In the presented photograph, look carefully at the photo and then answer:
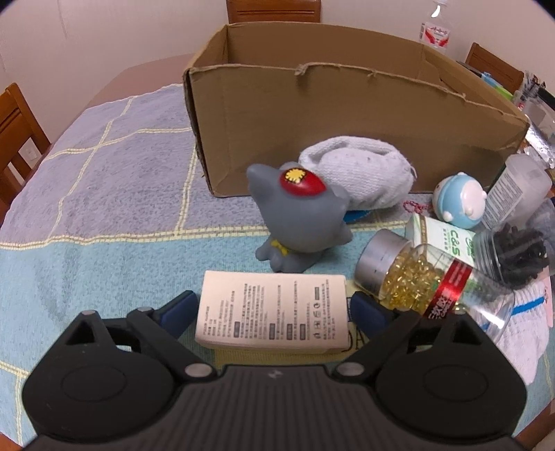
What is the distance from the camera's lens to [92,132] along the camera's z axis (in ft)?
0.94

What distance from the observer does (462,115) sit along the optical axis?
0.13m

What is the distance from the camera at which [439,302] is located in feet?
0.34

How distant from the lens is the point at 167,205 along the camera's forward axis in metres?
0.20

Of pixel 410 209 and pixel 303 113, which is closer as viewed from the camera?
pixel 303 113

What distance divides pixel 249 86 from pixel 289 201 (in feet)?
0.23

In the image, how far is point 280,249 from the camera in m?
0.15

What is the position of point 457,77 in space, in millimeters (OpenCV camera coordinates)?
(228, -194, 217)

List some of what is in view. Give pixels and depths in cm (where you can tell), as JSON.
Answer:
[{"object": "dark jar", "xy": [513, 257]}, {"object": "white printed box", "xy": [274, 312], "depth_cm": 12.3}, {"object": "blue round toy", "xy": [461, 201], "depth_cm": 15.8}, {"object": "blue checked cloth", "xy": [104, 194], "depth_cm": 20.7}, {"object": "white rolled sock", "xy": [361, 173], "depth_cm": 14.1}, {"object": "capsule bottle", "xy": [427, 281], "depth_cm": 11.2}]

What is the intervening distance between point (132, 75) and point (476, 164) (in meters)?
0.65

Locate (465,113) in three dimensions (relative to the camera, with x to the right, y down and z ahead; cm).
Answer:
(13.6, -8.6, 13.2)

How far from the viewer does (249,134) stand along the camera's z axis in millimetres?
155

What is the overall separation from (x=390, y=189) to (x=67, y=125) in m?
1.62

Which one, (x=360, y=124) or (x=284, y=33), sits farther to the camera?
(x=284, y=33)

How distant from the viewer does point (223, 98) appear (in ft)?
0.44

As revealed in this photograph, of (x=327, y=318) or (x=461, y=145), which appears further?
(x=461, y=145)

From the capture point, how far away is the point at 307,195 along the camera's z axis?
4.56 inches
